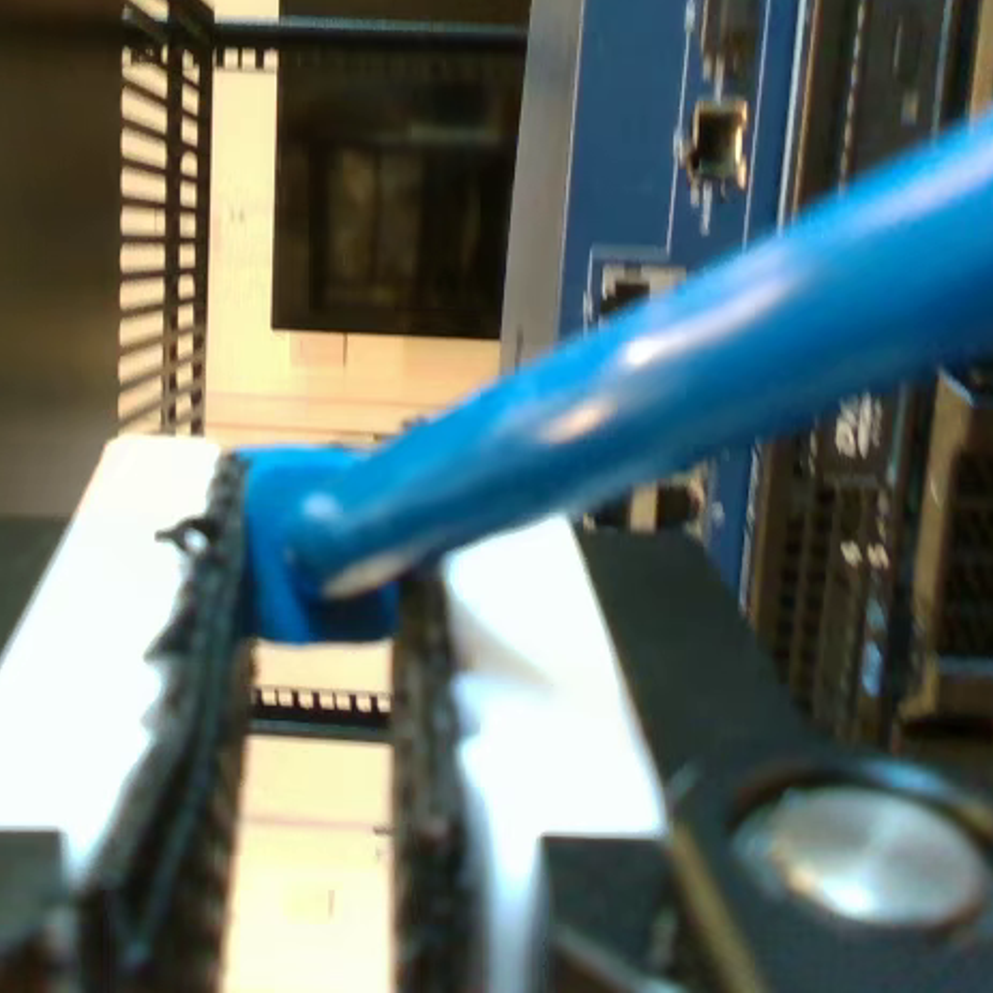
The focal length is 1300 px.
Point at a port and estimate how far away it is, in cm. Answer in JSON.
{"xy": [713, 157], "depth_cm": 27.2}
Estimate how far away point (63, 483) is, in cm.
43.7
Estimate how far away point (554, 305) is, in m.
0.29
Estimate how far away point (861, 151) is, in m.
0.26
